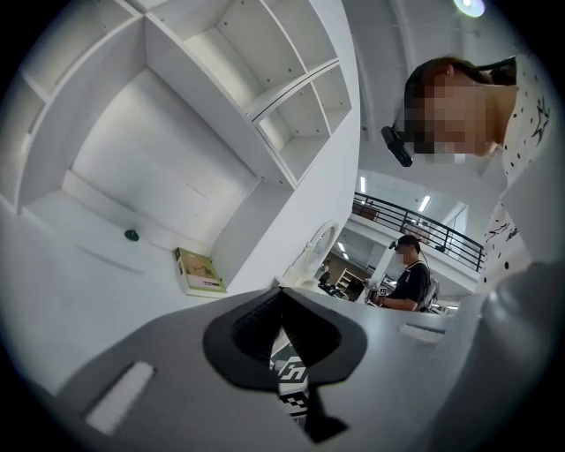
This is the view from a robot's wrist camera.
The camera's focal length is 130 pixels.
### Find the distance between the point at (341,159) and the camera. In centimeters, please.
116.5 centimeters

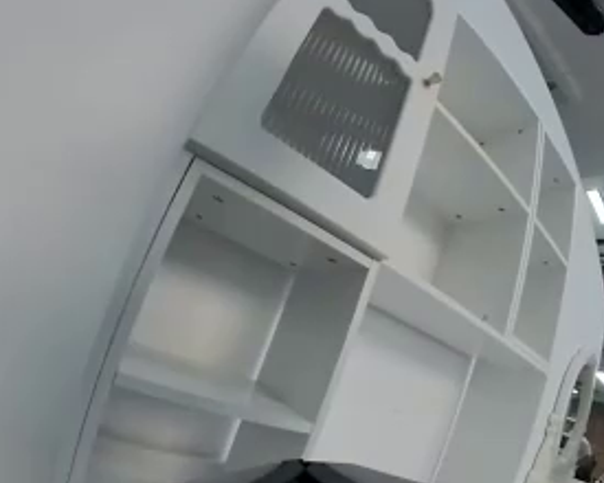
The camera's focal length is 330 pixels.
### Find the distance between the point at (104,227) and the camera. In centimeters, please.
51.7 centimeters

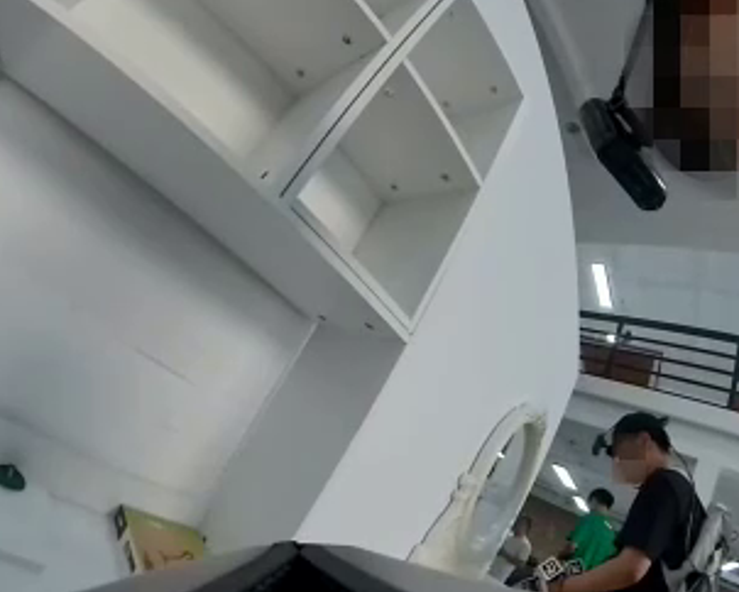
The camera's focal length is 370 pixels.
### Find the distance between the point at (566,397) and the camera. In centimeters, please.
199.2 centimeters

